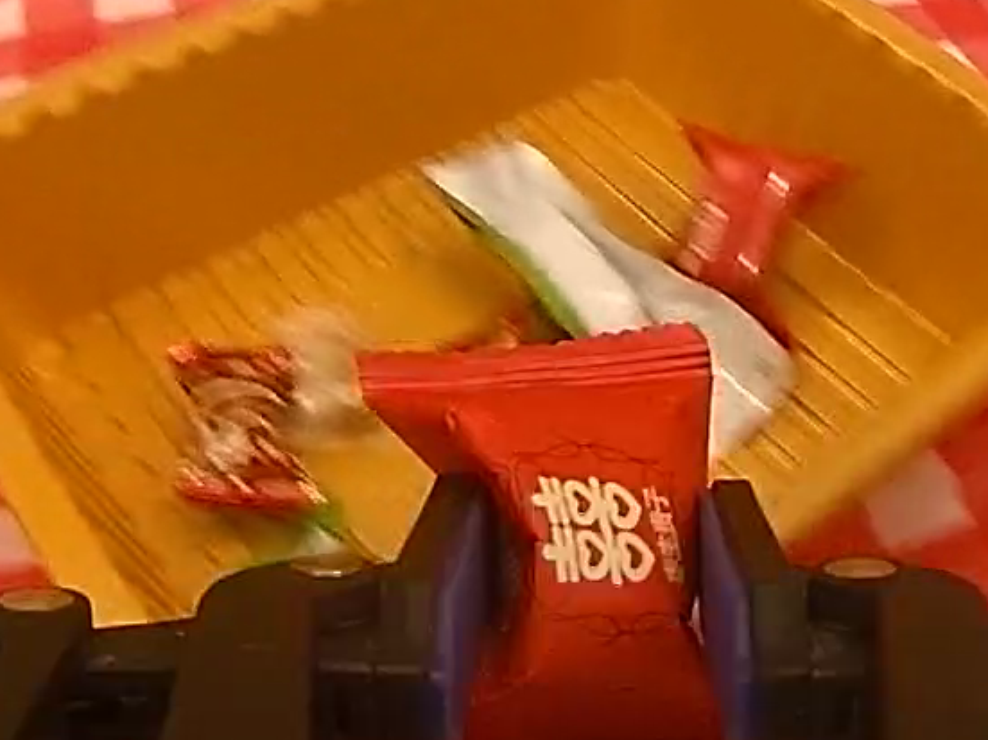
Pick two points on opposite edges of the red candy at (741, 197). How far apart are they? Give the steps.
Actual size: about 4.2 cm
Endpoints: (701, 282), (764, 149)
Size in the image = sqrt((764 - 701)^2 + (282 - 149)^2) = 147 px
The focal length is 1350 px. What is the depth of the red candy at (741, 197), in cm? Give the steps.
Depth = focal length * actual size / size in the image = 1350 * 4.2 / 147 = 38.6 cm
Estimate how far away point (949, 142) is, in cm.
37.3
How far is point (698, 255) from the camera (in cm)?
36.2
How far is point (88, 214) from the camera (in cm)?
34.5
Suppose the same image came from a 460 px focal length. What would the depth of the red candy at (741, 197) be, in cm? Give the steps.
Depth = focal length * actual size / size in the image = 460 * 4.2 / 147 = 13.1 cm
